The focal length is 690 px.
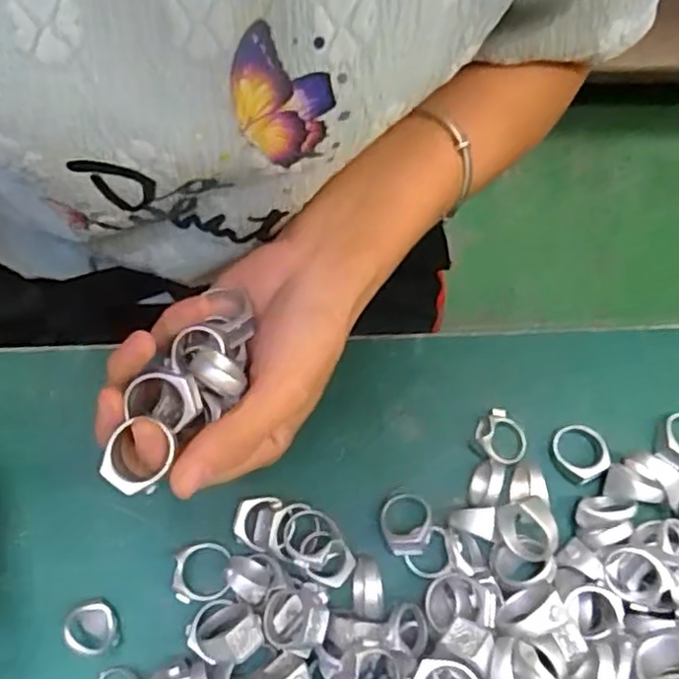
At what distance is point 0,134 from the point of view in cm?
24.1

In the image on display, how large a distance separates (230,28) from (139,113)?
0.146 ft

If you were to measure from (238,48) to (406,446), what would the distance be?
18.2 cm

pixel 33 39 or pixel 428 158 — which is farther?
pixel 428 158

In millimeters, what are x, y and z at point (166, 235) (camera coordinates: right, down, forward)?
(-86, -52, 340)

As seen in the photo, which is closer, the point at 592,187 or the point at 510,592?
the point at 510,592

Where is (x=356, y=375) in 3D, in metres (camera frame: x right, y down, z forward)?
(0.008, 0.017, 0.324)

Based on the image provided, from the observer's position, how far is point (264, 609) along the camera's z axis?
27.8 centimetres

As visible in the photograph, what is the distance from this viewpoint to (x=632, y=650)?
0.829ft

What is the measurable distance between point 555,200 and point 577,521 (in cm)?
95.1

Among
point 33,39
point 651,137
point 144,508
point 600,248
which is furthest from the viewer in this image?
point 651,137

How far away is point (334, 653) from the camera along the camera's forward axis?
10.53 inches

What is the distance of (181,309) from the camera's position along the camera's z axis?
0.263 metres

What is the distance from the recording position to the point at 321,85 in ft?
0.782

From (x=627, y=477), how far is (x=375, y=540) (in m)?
0.113

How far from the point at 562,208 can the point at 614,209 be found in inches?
3.24

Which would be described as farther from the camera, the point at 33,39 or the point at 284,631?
the point at 284,631

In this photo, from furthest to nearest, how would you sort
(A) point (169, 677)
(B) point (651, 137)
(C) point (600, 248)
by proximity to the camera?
(B) point (651, 137)
(C) point (600, 248)
(A) point (169, 677)

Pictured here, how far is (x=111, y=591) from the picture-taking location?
297mm

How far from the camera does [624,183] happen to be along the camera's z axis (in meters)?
1.160

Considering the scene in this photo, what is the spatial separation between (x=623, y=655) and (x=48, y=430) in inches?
10.11

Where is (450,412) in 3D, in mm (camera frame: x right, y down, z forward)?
(52, 34, 319)

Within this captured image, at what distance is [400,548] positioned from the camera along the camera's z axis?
0.292 m
